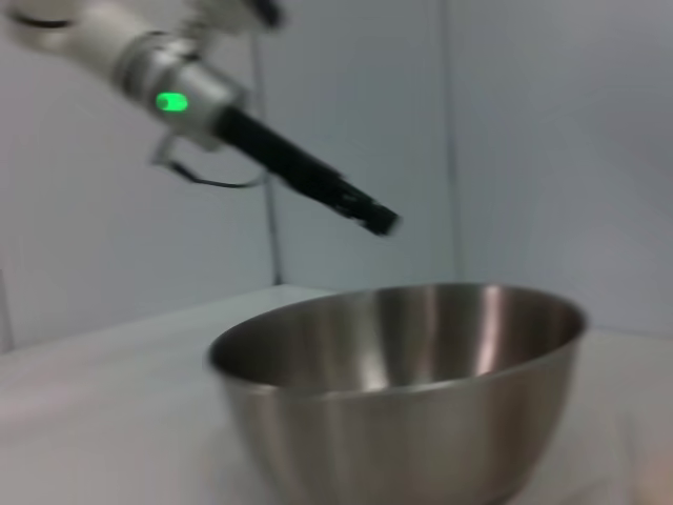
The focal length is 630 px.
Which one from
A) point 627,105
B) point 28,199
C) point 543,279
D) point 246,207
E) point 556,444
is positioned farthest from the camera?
point 246,207

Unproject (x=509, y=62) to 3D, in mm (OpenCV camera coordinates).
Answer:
(171, -197, 661)

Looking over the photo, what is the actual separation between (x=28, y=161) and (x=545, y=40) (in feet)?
2.055

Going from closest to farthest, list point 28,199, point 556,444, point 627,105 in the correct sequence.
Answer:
point 556,444 → point 627,105 → point 28,199

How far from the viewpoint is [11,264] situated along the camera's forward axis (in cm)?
80.8

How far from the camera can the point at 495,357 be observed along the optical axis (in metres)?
0.429

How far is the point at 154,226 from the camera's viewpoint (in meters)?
0.910

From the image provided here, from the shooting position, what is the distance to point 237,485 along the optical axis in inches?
15.59

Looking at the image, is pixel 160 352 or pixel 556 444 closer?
pixel 556 444

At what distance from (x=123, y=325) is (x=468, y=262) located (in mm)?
481

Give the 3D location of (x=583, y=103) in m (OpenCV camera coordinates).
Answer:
(0.227, -0.143, 0.609)

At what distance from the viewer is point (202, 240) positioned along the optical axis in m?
0.955

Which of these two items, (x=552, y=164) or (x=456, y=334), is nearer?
(x=456, y=334)

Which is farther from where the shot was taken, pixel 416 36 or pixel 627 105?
pixel 416 36

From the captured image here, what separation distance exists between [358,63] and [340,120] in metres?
0.081

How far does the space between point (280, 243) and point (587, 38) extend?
0.582 meters

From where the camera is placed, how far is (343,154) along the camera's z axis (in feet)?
2.891

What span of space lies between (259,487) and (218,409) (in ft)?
0.489

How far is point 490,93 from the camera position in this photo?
2.246ft

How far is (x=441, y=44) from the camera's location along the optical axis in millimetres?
722

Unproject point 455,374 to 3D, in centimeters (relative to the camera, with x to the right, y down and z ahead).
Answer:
(7.7, 8.3, 43.8)

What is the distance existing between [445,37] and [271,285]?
1.605 feet

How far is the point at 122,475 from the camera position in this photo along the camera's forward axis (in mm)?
427
